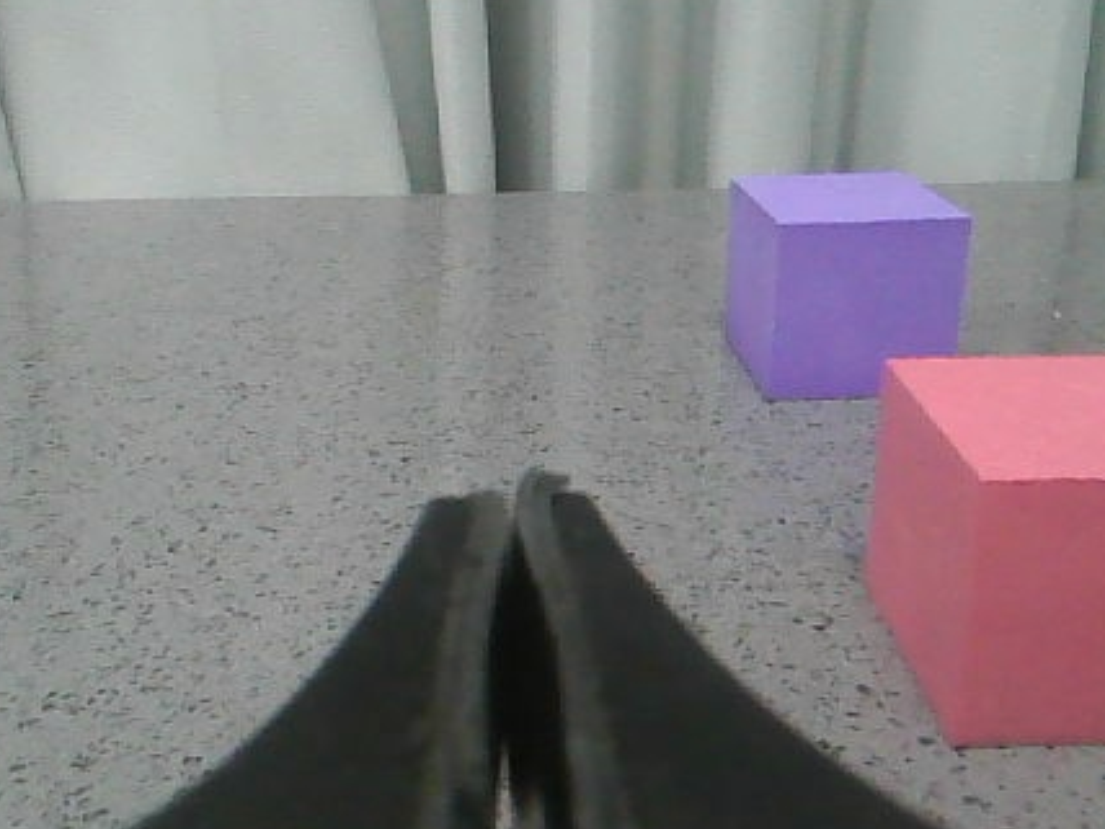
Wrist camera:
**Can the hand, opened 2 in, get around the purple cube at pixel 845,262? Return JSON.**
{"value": false}

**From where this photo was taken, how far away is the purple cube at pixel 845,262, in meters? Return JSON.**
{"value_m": 0.393}

